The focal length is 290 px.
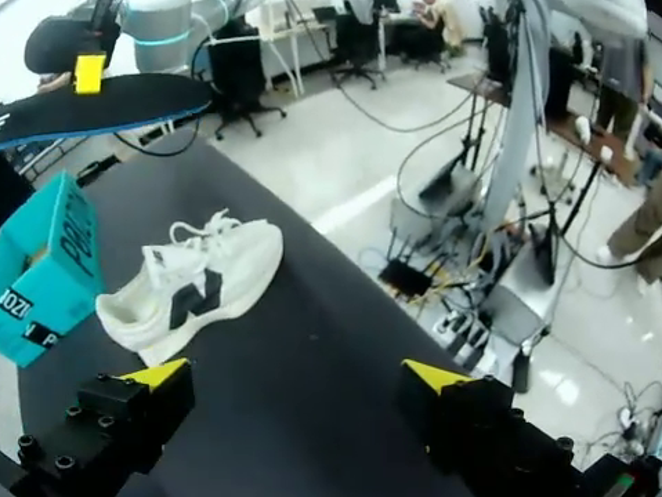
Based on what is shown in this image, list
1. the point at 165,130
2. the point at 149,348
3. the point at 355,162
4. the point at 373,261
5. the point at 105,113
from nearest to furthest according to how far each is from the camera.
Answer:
the point at 105,113, the point at 149,348, the point at 373,261, the point at 355,162, the point at 165,130

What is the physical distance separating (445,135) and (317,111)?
1212 millimetres

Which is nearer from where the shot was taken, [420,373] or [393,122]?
[420,373]

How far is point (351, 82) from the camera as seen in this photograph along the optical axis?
308.7 cm

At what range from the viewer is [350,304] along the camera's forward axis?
0.387m

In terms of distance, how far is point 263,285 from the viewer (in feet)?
1.305

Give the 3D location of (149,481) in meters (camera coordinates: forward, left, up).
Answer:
(0.224, 0.217, -0.297)

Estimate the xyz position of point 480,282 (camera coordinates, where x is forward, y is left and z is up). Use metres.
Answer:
(1.036, -0.589, -0.128)

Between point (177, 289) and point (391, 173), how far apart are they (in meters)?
1.737

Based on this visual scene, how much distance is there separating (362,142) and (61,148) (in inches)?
118.00

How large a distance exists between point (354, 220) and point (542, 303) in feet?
3.446

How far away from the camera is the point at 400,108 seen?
8.291 ft

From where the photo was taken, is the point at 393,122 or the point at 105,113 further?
the point at 393,122

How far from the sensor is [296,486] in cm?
23.8

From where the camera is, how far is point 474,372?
0.850 meters

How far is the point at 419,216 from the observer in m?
1.077

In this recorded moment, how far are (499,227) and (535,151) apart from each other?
1730 mm

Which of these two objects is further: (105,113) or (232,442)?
(232,442)

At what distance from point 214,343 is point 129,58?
3.131 m

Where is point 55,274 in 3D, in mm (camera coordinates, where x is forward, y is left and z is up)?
(306, 430, -39)

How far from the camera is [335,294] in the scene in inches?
15.73

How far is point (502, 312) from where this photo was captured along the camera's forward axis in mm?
902

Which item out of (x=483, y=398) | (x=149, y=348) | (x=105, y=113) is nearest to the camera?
(x=483, y=398)
